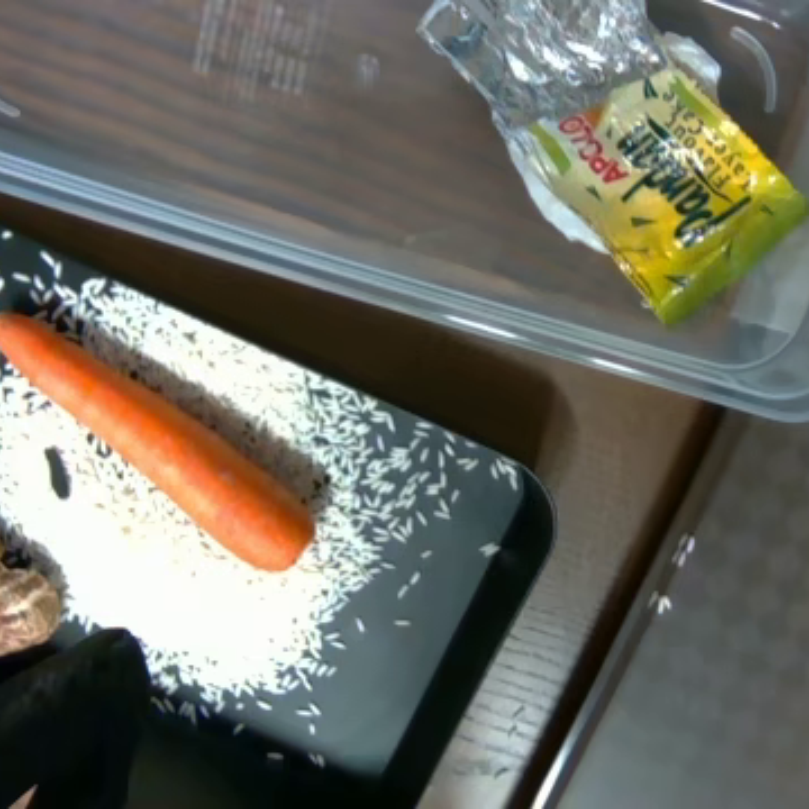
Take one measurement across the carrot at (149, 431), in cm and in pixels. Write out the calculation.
Actual size ≈ 2.5 cm
Edges: (128, 460), (171, 405)
Size in the image = √((171 - 128)² + (460 - 405)²) = 70 px
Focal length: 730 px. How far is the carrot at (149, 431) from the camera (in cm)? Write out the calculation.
Depth = focal length · actual size / size in the image = 730 · 2.5 / 70 = 26.1 cm
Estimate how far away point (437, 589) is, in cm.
29.4
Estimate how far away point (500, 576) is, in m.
0.29
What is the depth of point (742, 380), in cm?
18.5
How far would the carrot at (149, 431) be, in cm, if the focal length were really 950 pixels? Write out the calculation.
Depth = focal length · actual size / size in the image = 950 · 2.5 / 70 = 33.9 cm
